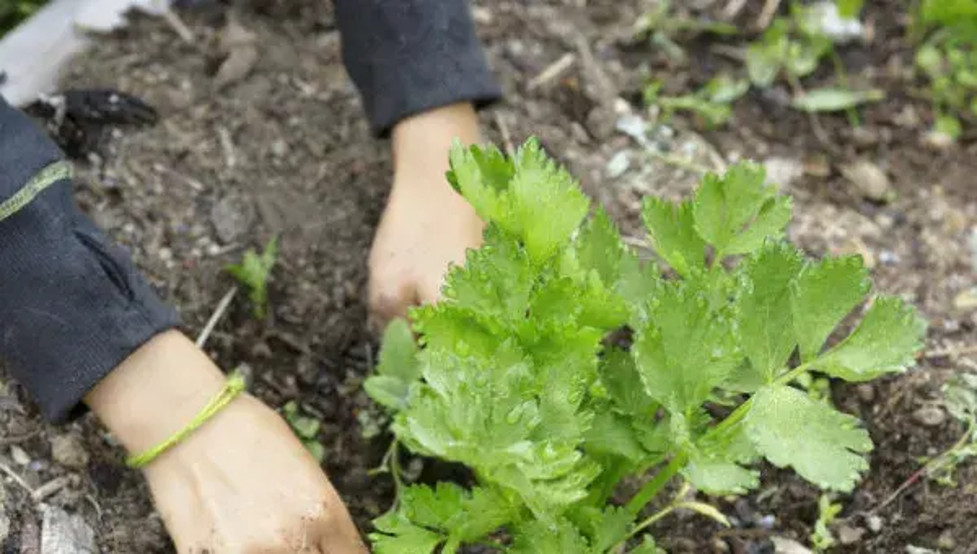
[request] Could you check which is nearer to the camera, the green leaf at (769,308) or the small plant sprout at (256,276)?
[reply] The green leaf
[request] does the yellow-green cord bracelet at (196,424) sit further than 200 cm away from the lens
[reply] No
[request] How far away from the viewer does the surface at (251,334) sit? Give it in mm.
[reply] 845 mm
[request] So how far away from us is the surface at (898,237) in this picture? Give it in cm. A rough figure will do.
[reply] 91 cm
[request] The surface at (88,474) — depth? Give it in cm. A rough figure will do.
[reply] 77 cm
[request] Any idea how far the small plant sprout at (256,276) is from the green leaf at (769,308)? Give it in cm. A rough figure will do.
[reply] 28 cm
